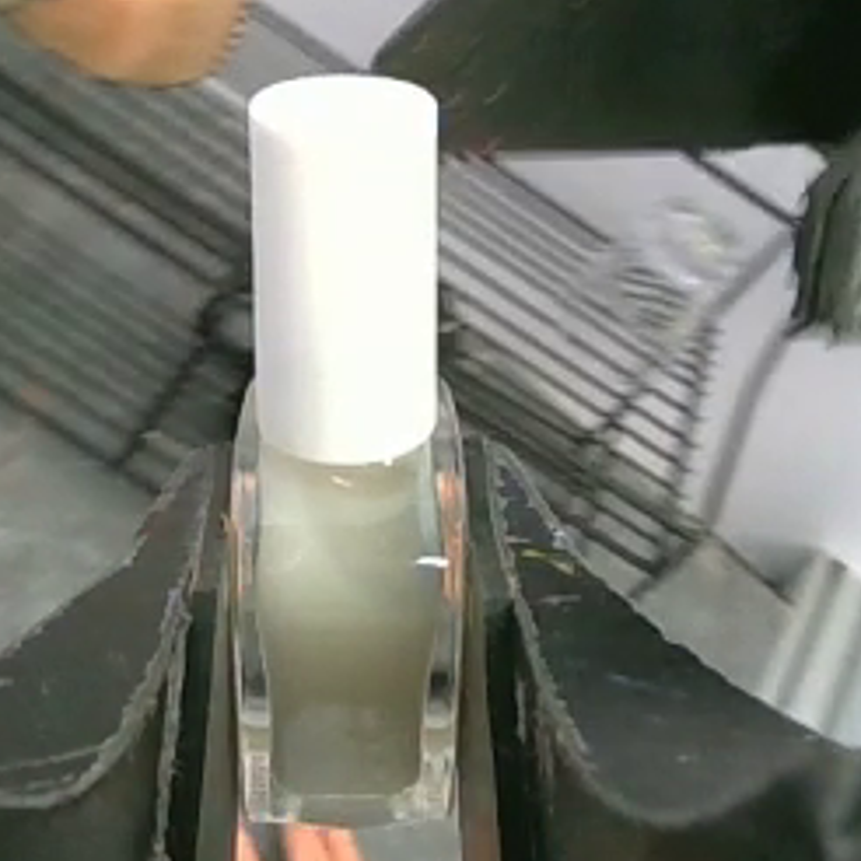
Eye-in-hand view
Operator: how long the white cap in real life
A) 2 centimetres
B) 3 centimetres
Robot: B
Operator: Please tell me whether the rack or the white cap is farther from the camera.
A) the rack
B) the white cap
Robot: A
